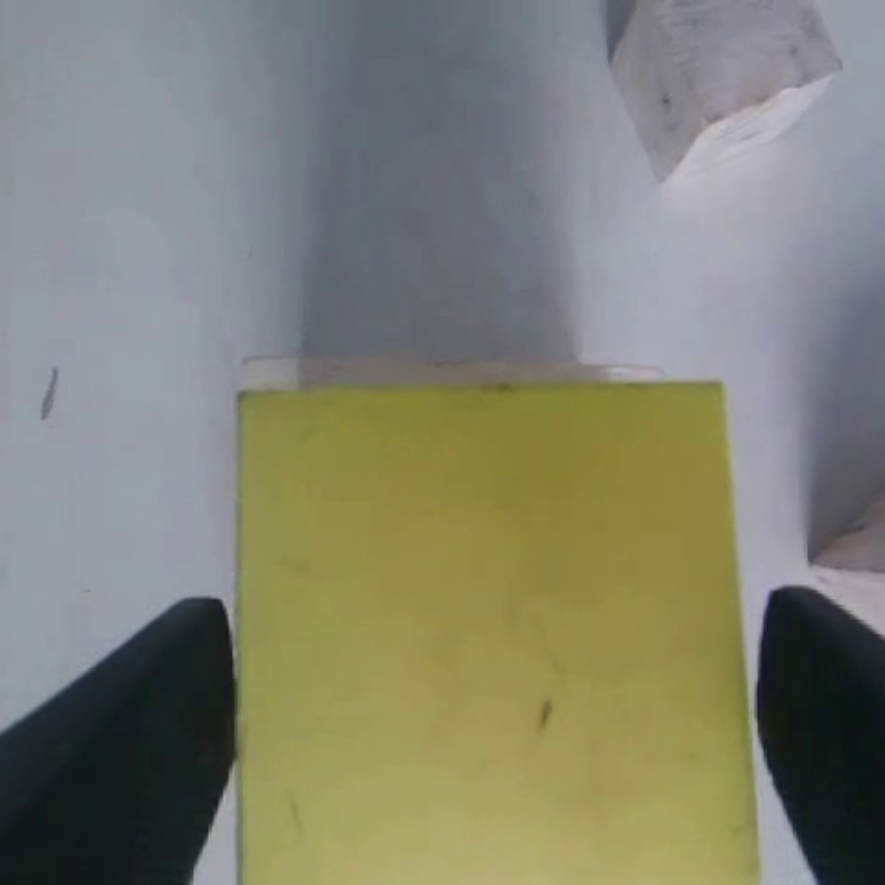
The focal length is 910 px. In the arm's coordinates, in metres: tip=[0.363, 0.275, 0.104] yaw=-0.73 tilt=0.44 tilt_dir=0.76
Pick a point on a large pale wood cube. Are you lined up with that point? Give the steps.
Large pale wood cube: at (716, 74)
Spot straight below the gripper: (496, 663)
Offset right in the picture ≈ 0.060 m
Offset up in the picture ≈ 0.126 m
Picture right, in the arm's axes = (cos(yaw), sin(yaw)) = (cos(-0.73), sin(-0.73)) = (0.745, -0.667)
Picture up, in the arm's axes = (-sin(yaw), cos(yaw)) = (0.667, 0.745)
Move = offset right × picture right + offset up × picture up = 0.060 × (0.745, -0.667) + 0.126 × (0.667, 0.745) = (0.129, 0.054) m
New position = tip + move = (0.363, 0.275) + (0.129, 0.054) = (0.492, 0.329) m
Distance to move = √(0.129² + 0.054²) = 0.140 m
Lined up (within 0.02 m)? 0.140 ≥ 0.02, so no
